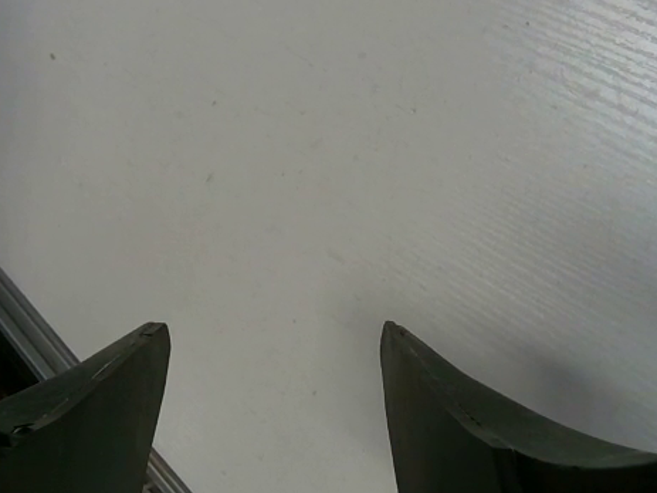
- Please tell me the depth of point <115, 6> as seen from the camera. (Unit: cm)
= 38.4
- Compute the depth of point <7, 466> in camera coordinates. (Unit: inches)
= 2.5
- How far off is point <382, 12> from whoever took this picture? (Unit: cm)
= 27.3
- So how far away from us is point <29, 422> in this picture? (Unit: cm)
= 7.6
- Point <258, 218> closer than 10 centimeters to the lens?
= No.
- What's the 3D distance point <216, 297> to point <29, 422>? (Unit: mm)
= 274
